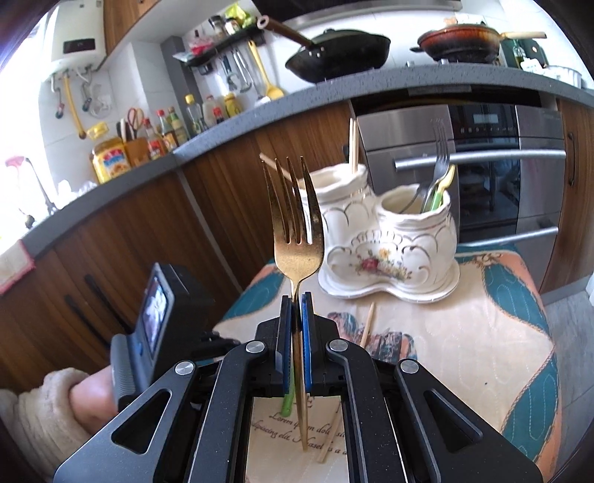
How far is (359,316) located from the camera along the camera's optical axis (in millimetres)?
255

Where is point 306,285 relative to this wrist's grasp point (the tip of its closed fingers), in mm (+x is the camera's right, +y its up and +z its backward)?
(12, -22, -207)

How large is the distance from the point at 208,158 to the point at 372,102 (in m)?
0.41

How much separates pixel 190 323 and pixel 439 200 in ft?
0.79

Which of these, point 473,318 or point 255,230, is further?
point 255,230

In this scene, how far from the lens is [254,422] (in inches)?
6.82

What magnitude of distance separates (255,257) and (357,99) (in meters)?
0.50

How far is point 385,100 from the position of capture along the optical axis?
40.5cm

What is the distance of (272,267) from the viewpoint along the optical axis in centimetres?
40.7

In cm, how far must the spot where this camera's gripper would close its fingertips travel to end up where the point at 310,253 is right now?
3.3

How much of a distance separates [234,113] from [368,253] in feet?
3.20

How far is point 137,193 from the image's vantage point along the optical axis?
0.43 m

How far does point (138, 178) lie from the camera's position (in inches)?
16.05

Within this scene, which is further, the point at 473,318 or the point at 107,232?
the point at 107,232

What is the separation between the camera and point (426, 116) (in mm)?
347

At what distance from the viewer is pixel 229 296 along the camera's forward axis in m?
0.70

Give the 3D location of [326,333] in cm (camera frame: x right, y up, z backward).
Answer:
(1.2, -3.7, -9.0)

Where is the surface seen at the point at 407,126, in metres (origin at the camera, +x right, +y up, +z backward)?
(0.219, 0.236, -0.371)

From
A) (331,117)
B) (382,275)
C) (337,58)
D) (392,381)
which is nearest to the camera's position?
(392,381)

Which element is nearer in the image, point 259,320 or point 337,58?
point 259,320

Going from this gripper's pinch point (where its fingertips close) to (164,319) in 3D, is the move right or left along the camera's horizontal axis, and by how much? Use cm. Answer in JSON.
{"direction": "left", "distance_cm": 8.1}

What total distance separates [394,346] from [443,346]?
5.2cm

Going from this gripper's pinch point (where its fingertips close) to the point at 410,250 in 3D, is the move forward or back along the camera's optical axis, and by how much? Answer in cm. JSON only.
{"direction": "forward", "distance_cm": 6.5}

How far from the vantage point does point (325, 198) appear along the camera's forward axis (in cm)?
21.3

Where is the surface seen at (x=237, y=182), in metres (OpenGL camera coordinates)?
(-0.148, 0.156, -0.540)

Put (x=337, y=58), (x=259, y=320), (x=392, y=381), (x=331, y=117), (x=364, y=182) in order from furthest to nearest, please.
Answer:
1. (x=337, y=58)
2. (x=331, y=117)
3. (x=259, y=320)
4. (x=364, y=182)
5. (x=392, y=381)

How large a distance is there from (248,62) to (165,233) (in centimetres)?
85.2
